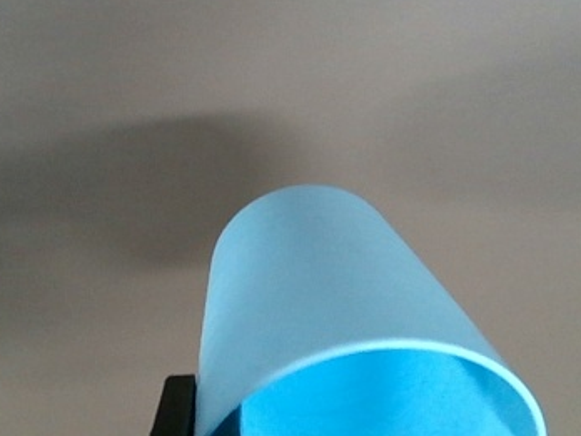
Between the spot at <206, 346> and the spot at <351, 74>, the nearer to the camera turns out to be the spot at <206, 346>.
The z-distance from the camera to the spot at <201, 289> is 328 mm.
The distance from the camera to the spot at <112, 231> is 307 mm.
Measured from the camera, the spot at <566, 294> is 333 mm away.
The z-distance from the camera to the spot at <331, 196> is 193 mm.
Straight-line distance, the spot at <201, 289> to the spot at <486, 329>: 149 mm.
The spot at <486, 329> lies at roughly 345 mm from the camera.
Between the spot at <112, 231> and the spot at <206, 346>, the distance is 166 mm.
